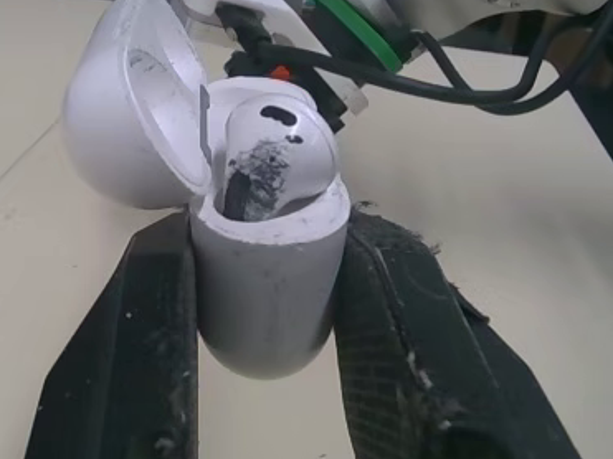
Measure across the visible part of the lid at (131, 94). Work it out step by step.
Actual size ≈ 2.0 cm
Endpoints: (65, 98), (205, 91)
Size in pixels = sqrt((205 - 65)^2 + (98 - 91)^2) = 140 px
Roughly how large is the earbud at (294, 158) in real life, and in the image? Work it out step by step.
Actual size ≈ 1.4 cm
Endpoints: (227, 156), (338, 160)
Size in pixels = sqrt((338 - 227)^2 + (160 - 156)^2) = 111 px
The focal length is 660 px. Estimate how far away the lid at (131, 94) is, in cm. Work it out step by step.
Depth = focal length * actual size / size in pixels = 660 * 2.0 / 140 = 9.4 cm
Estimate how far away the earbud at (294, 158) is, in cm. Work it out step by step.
Depth = focal length * actual size / size in pixels = 660 * 1.4 / 111 = 8.3 cm
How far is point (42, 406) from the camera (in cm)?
6.3
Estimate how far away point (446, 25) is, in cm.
30.4
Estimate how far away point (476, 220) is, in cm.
37.8
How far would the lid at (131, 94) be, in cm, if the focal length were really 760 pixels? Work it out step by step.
Depth = focal length * actual size / size in pixels = 760 * 2.0 / 140 = 10.9 cm
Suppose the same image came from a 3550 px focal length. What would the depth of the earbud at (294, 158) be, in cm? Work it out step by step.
Depth = focal length * actual size / size in pixels = 3550 * 1.4 / 111 = 44.8 cm
